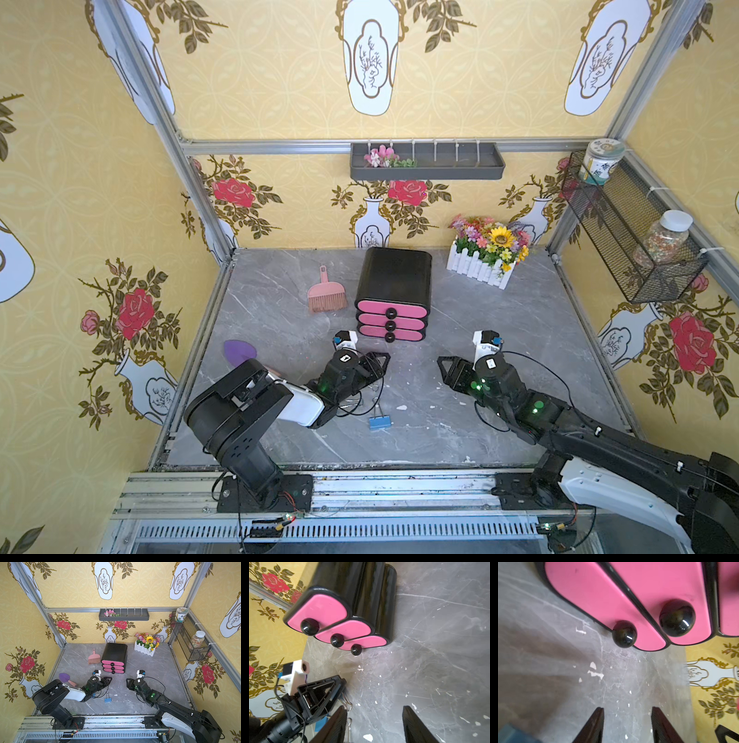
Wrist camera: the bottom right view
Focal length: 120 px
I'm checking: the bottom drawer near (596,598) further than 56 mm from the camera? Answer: yes
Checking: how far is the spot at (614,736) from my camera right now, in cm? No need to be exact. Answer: It's roughly 15 cm from the lens.
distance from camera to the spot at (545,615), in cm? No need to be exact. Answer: It's roughly 11 cm from the lens.
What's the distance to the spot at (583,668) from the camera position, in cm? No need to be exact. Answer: Roughly 13 cm.
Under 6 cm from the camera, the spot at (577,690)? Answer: no
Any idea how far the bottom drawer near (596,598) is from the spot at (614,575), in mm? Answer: I get 30 mm.
